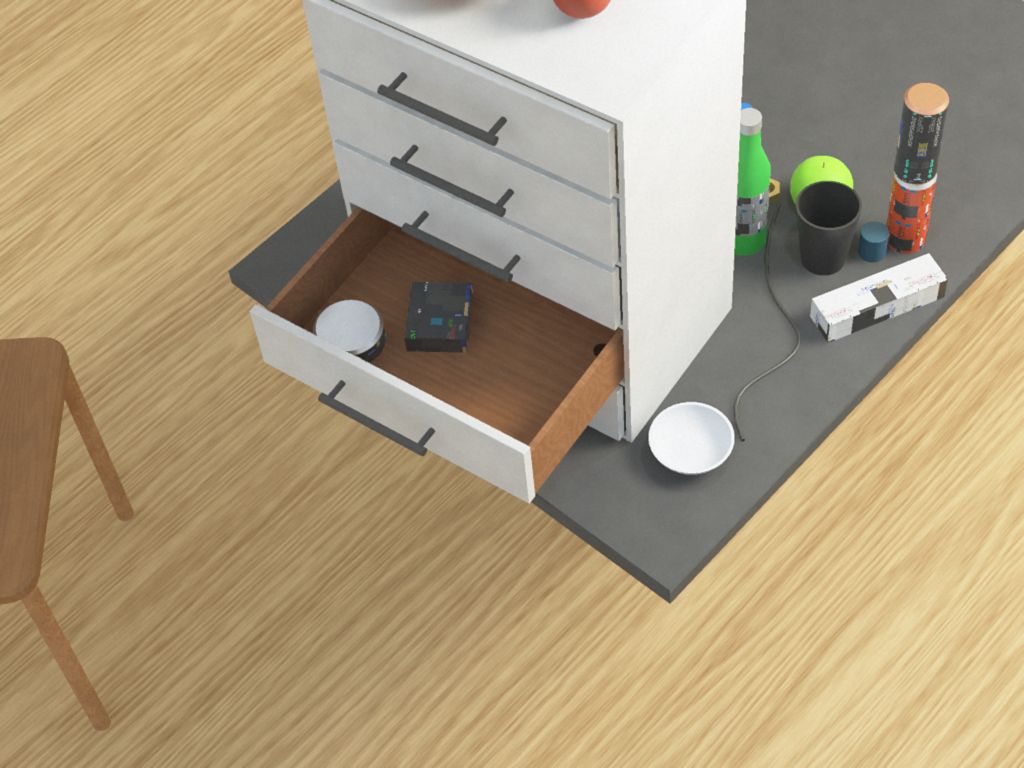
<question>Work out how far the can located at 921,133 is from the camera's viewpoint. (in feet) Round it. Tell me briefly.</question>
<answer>Maybe 7 feet.</answer>
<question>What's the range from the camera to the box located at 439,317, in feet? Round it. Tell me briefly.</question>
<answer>Its depth is about 7 feet.</answer>
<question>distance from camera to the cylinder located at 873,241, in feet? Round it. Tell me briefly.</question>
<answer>Around 8 feet.</answer>
